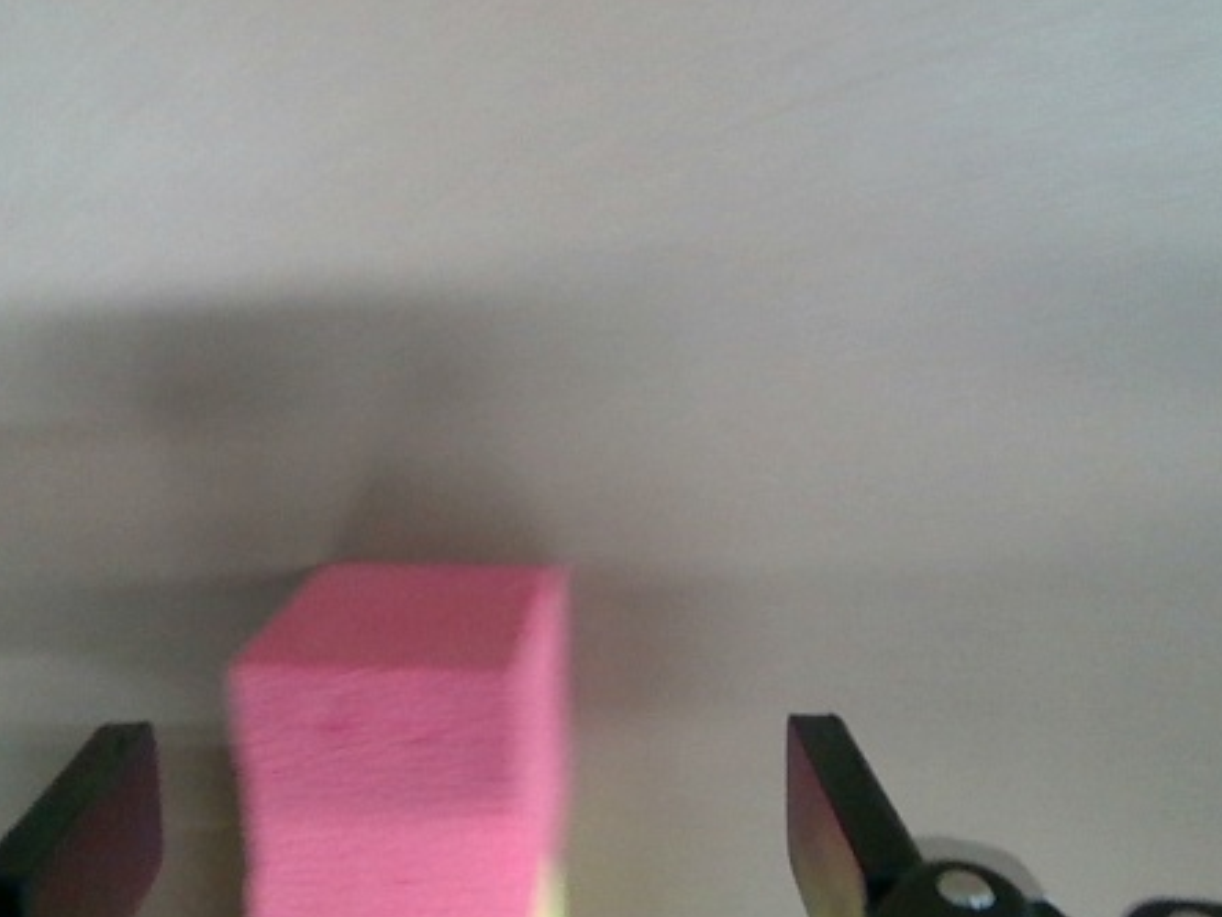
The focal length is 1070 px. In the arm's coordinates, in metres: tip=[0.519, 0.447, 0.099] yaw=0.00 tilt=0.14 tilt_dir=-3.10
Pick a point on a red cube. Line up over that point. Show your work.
Red cube: at (400, 744)
Where the gripper would land: (552, 542)
Offset right in the image: about -0.023 m
Offset up in the image: about -0.024 m
Image right, in the arm's axes = (cos(yaw), sin(yaw)) = (cos(0.00), sin(0.00)) = (1.000, 0.000)
Image up, in the arm's axes = (-sin(yaw), cos(yaw)) = (0.000, 1.000)
Move = offset right * image right + offset up * image up = -0.023 * (1.000, 0.000) + (-0.024) * (0.000, 1.000) = (-0.023, -0.024) m
New position = tip + move = (0.519, 0.447) + (-0.023, -0.024) = (0.496, 0.423) m
Distance to move = sqrt((-0.023)^2 + (-0.024)^2) = 0.033 m
Already lined up (within 0.02 m)? 0.033 >= 0.02, so no
